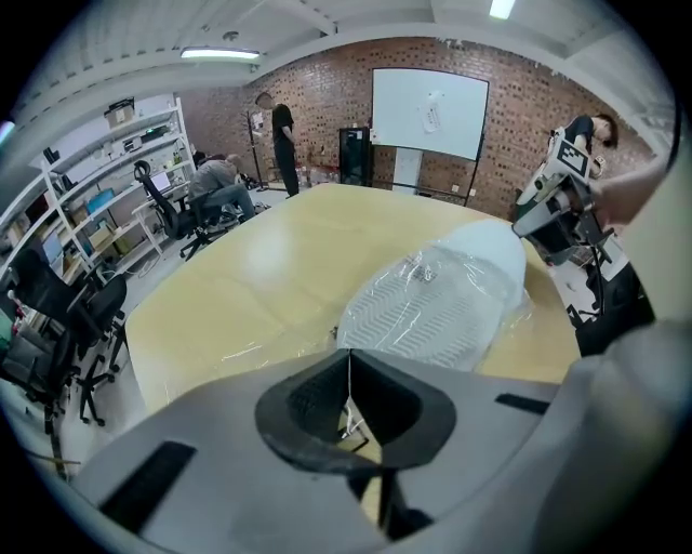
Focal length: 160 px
What is the distance between point (279,183) and point (217,199), measured point to point in inches?
roughly 84.7 inches
Range to point (203,302) in inches?
roughly 6.3 inches
Note to self: check how much farther point (217,199) is from the camera than point (256,269). (in inches)
roughly 44.7 inches
Camera distance of point (295,202) in inches?
roughly 14.7 inches
Determine the distance from point (319,172) to point (203,302). (in inches)
roughly 113.9 inches
